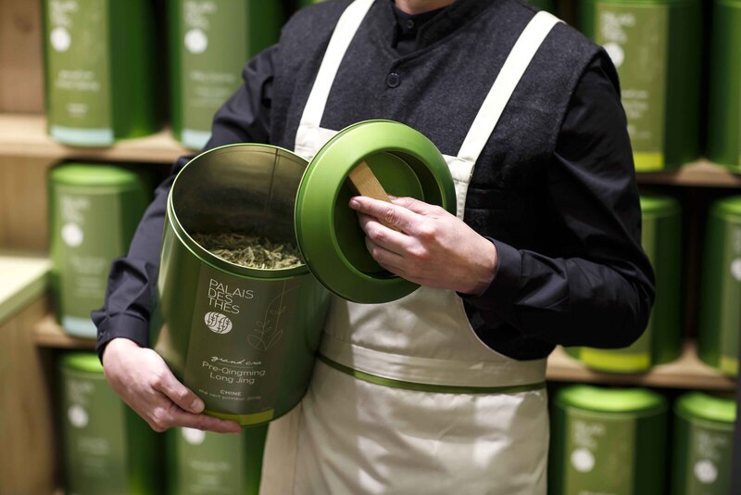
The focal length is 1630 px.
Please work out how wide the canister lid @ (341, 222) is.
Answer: Approx. 0.22 m.
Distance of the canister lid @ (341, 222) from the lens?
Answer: Approx. 2.07 m.
